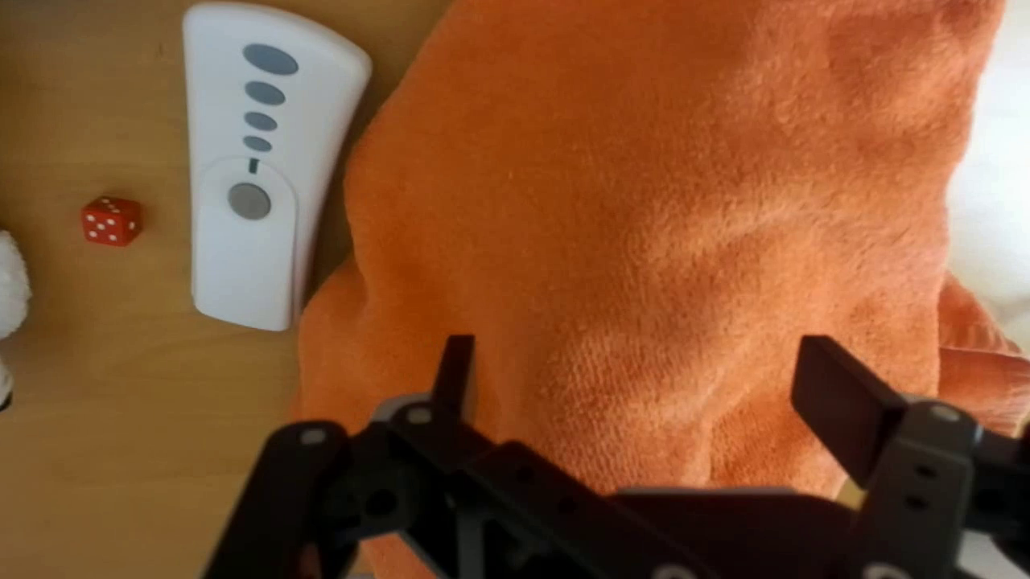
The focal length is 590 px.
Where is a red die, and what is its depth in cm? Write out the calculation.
Location: (113, 223)
Opposite edges: (108, 245), (113, 197)
Apparent size = √((113 - 108)² + (245 - 197)²) = 48 px
Real size ≈ 2.0 cm
Depth = focal length · real size / apparent size = 590 · 2.0 / 48 = 24.6 cm
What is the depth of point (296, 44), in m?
0.20
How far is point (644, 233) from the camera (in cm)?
16.4
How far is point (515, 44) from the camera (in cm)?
18.6
